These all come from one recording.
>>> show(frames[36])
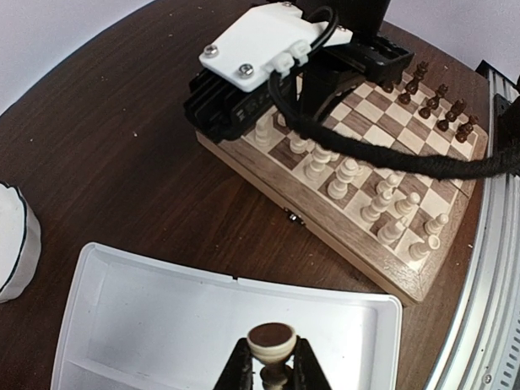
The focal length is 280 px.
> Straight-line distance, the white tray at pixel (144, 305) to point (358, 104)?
31.8 centimeters.
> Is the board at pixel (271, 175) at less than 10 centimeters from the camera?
No.
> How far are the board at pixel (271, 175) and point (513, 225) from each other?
33.2 centimeters.
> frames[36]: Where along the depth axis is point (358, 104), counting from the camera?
31.8 centimeters.
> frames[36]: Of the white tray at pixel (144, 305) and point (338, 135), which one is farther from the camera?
The white tray at pixel (144, 305).
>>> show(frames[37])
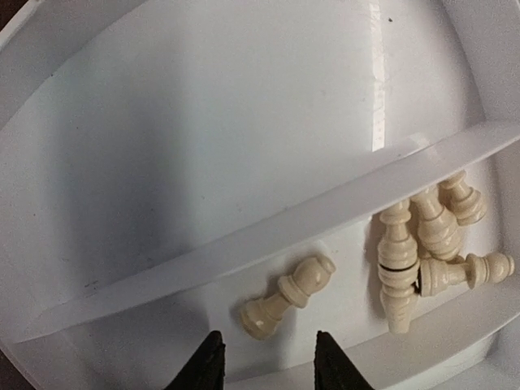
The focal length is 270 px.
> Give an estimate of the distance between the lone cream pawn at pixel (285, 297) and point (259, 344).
3.9 centimeters.
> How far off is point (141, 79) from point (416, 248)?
12.1 centimeters.
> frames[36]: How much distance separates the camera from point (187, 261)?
25.2 centimeters.
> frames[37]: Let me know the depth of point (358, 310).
11.2 centimeters.
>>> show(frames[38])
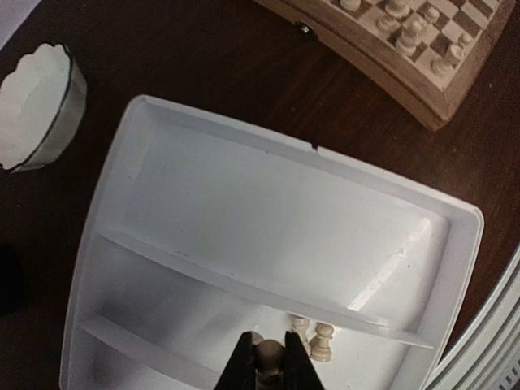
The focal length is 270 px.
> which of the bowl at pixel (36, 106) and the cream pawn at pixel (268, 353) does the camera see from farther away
The bowl.
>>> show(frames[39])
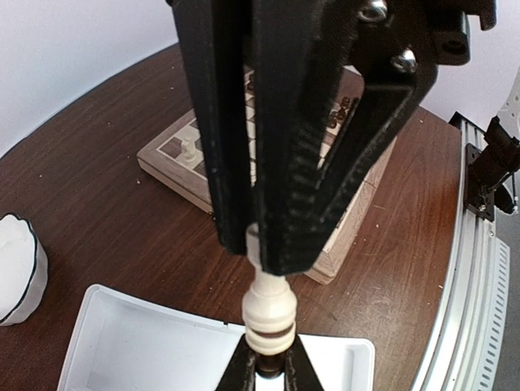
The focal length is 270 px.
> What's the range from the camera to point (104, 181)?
33.0 centimeters.
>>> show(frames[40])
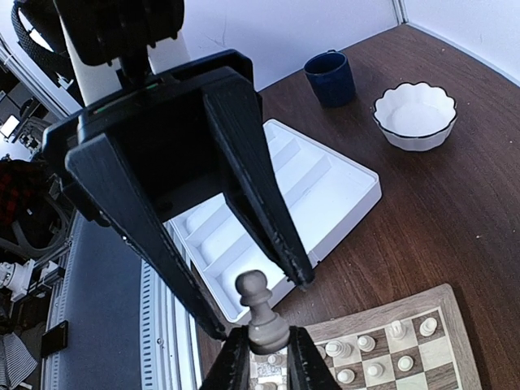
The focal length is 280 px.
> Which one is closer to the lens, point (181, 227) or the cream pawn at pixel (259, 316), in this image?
The cream pawn at pixel (259, 316).
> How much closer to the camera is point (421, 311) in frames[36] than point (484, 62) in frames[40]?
17.8 centimeters.
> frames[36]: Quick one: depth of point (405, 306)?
23.3 centimeters.
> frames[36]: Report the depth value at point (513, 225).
27.3 centimeters.
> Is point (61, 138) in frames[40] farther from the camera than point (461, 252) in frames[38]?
No.
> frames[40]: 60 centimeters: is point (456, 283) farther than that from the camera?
No.
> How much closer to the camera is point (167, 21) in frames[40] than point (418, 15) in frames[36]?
40.0 centimeters.
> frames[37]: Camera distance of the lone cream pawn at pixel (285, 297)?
10.0 centimeters.
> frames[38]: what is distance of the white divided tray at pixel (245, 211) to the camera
20.0 centimeters.
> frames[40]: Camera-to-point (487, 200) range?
28.5 centimeters.
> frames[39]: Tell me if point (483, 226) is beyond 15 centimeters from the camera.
Yes.
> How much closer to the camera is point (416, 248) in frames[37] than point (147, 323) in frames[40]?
32.7 centimeters.
